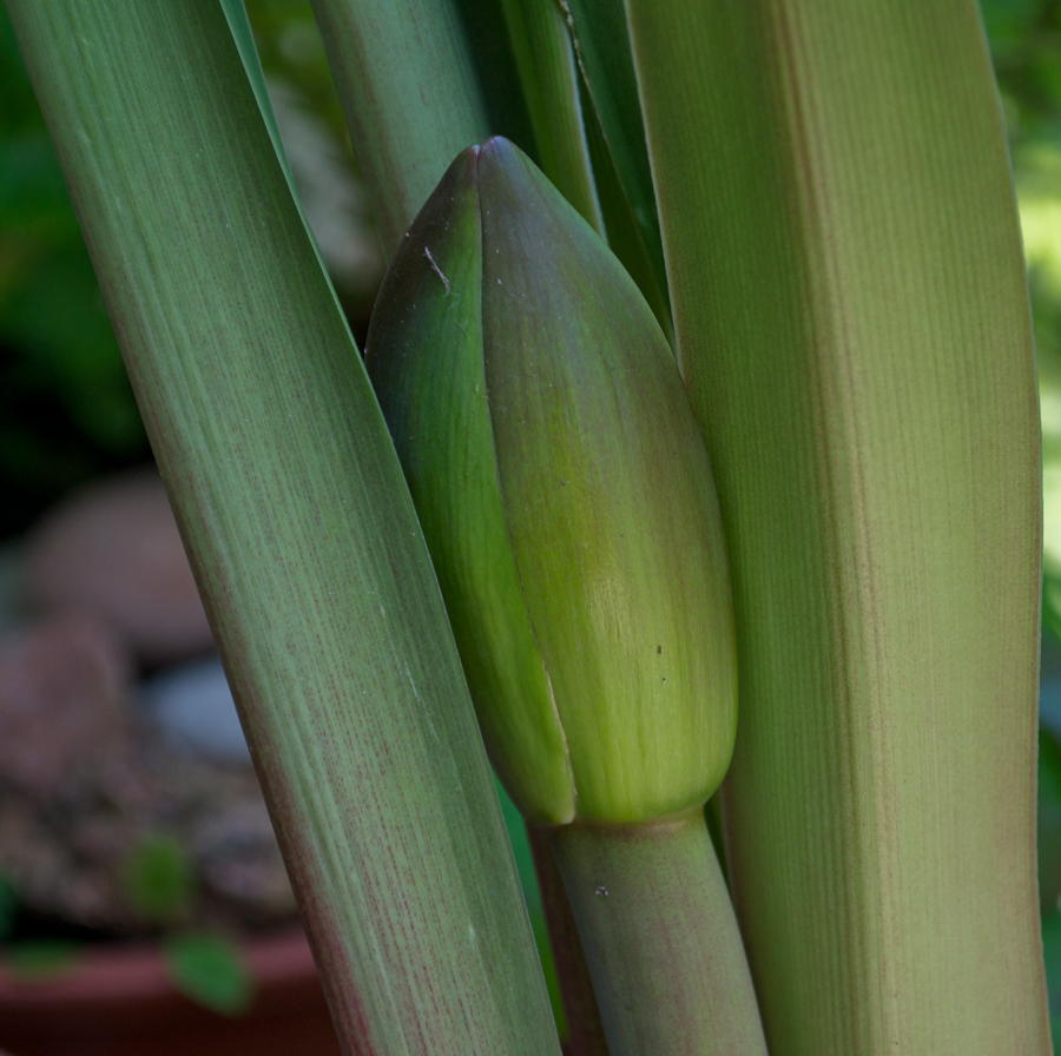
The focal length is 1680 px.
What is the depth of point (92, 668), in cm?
40.7
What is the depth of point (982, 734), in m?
0.17
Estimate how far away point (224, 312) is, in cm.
16.6
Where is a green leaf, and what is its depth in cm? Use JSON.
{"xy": [210, 972], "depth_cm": 33.4}
